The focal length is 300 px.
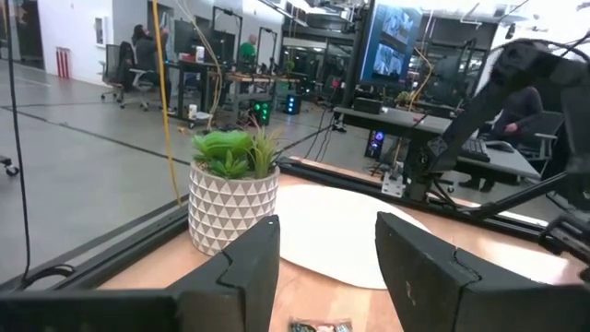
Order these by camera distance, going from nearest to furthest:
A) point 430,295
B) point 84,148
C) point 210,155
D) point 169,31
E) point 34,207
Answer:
point 430,295, point 210,155, point 34,207, point 84,148, point 169,31

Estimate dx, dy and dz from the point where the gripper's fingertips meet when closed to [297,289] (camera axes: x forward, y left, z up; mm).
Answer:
(286, 10, -138)

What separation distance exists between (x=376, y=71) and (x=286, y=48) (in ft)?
13.63

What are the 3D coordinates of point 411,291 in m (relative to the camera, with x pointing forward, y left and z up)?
(0.078, -0.030, -0.032)

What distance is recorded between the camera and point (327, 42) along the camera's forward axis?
4.79 meters

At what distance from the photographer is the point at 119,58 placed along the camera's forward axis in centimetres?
475.7

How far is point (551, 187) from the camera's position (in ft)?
2.02

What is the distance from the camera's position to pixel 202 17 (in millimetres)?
4390

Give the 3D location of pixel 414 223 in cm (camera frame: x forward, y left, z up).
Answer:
(63.5, -24.9, -11.3)

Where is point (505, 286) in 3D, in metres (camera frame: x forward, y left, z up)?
(0.055, -0.039, -0.022)

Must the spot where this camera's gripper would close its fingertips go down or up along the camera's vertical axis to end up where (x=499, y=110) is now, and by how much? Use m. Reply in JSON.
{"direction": "up", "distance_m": 0.140}

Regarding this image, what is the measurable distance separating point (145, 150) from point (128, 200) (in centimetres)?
113.5

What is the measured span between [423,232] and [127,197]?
7.861ft

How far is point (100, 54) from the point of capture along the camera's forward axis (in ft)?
17.02

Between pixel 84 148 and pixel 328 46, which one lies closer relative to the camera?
pixel 84 148

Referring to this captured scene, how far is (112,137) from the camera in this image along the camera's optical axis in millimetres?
3282

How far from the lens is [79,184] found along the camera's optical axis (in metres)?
2.18

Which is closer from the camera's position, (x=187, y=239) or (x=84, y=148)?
(x=187, y=239)

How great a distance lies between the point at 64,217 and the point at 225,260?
2210 millimetres

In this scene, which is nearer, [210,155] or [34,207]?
[210,155]

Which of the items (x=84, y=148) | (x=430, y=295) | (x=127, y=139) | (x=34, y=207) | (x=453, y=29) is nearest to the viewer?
(x=430, y=295)

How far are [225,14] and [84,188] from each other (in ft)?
11.82

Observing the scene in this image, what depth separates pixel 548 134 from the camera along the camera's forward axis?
3.48m

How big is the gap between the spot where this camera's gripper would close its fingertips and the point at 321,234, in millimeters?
439

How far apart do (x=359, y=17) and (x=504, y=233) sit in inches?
33.73

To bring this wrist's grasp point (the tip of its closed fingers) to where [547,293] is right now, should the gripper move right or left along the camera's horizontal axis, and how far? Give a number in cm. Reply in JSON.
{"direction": "right", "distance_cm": 2.3}

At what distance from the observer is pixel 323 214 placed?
0.61 m
